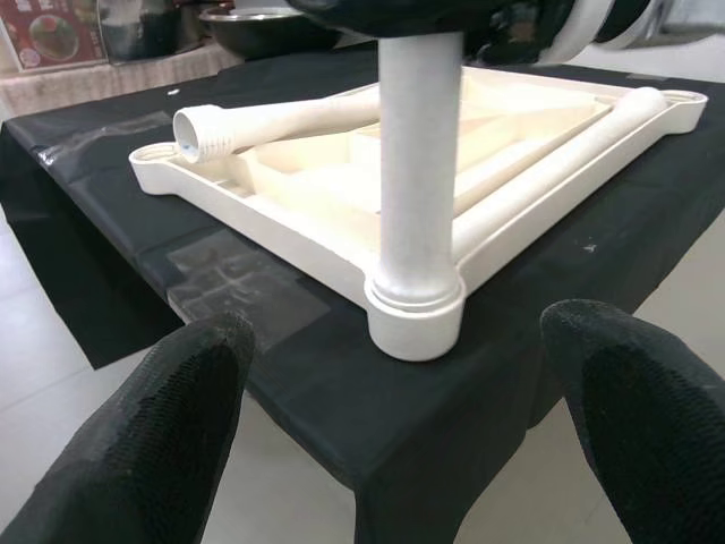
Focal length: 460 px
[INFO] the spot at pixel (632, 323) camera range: 8.0 cm
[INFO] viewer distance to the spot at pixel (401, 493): 22.4 cm
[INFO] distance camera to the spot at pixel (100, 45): 84.8 cm
